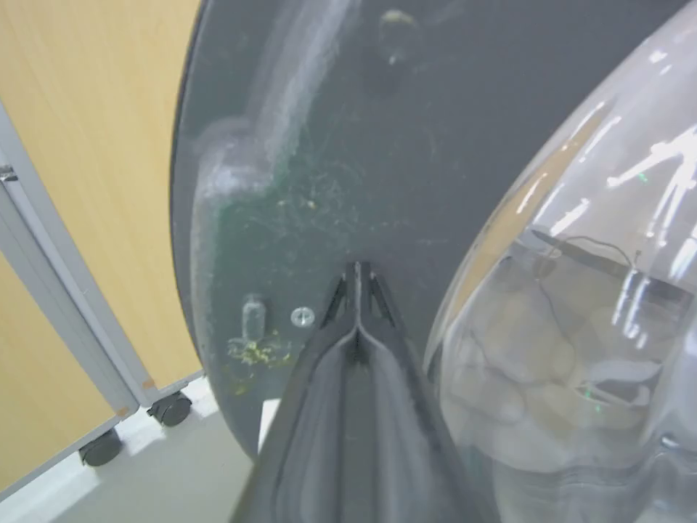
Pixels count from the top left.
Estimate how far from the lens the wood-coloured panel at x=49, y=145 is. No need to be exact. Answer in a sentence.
Along the camera's viewing axis, the wood-coloured panel at x=49, y=145 is 36 cm out.

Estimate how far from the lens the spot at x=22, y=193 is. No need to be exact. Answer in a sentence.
Along the camera's viewing axis, the spot at x=22, y=193 is 38 cm out.

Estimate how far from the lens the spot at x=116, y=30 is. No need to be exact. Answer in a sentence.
Along the camera's viewing axis, the spot at x=116, y=30 is 34 cm out.

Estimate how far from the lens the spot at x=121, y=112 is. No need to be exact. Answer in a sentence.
Along the camera's viewing axis, the spot at x=121, y=112 is 38 cm out.

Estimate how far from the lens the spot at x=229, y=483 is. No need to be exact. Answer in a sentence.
Along the camera's viewing axis, the spot at x=229, y=483 is 60 cm out.

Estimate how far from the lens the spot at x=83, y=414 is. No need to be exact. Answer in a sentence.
Along the camera's viewing axis, the spot at x=83, y=414 is 58 cm out.

